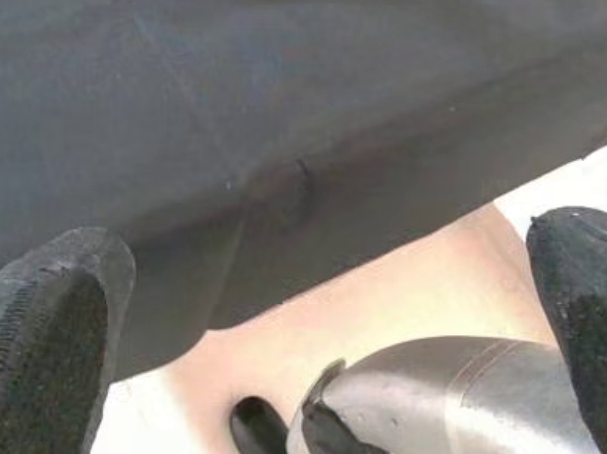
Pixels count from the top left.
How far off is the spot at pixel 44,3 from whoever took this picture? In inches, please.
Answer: 8.8 inches
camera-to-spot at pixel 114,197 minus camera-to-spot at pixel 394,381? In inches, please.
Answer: -9.6 inches
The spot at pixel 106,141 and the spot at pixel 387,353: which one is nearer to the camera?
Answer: The spot at pixel 106,141
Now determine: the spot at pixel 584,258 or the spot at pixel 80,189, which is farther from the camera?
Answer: The spot at pixel 80,189
